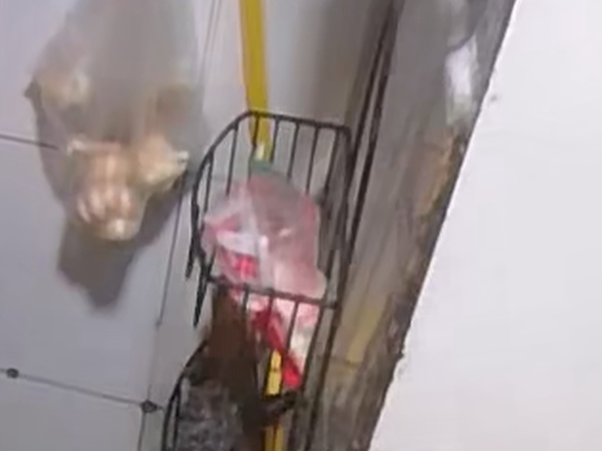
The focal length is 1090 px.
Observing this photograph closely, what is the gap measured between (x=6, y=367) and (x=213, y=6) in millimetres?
447

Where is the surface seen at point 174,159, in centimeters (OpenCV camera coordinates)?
(-10.6, -5.6, 91.4)

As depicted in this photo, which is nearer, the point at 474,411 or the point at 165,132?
the point at 474,411

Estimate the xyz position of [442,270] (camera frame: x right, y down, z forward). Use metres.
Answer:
(0.071, 0.023, 0.578)

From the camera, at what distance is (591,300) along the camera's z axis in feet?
1.936

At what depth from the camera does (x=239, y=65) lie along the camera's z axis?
127.5 cm

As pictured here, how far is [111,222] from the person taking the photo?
90.9 centimetres

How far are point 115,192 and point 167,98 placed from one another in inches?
3.58

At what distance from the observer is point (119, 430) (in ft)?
3.887

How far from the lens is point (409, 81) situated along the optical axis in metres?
0.848

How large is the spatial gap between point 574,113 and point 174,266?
615 millimetres

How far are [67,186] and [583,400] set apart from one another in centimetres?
56.9

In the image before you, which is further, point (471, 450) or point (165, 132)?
point (165, 132)

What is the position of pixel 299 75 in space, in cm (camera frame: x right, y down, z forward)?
(-0.3, -17.8, 130.4)

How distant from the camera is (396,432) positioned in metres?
0.632

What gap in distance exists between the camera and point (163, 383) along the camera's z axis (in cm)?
114.9

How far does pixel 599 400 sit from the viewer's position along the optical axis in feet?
2.028

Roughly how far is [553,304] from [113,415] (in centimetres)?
69.1

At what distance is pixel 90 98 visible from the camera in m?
0.926

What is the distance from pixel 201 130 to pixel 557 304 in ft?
1.377
